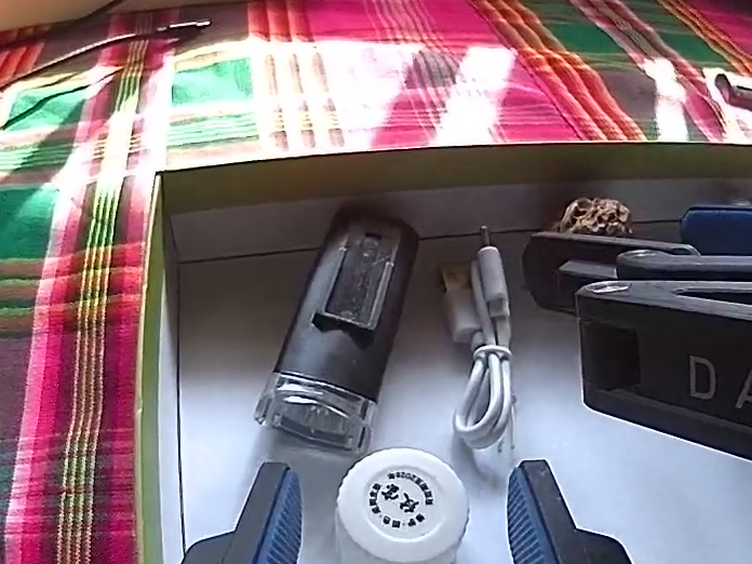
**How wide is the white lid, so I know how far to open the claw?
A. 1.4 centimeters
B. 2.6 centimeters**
B

